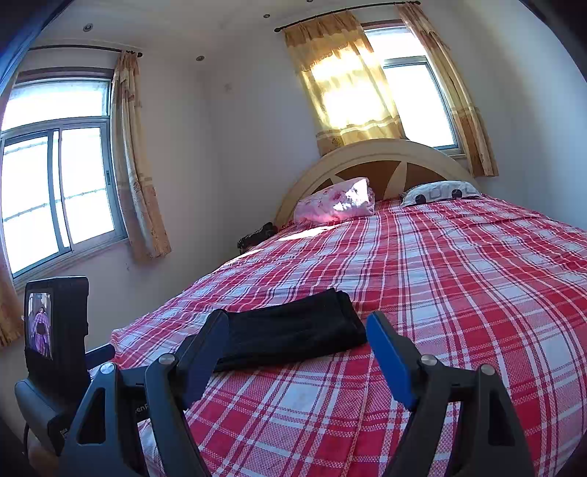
The estimated depth of the spot at (175,290) from the camera is 5.1 ft.
Along the camera's viewing axis, the spot at (455,159) is 4.7 ft out.
Measured point to point, the spot at (327,240) and the spot at (175,290) are 4.1 ft apart.
The photo places the spot at (472,164) at a depth of 4.3 ft.
From the lens, the spot at (247,124) is about 6.4 ft away.
Between the spot at (267,248) and the spot at (327,240), the more distant from the lens is the spot at (267,248).
Seen from the camera, the spot at (241,165) lies at a depth of 6.9 ft.
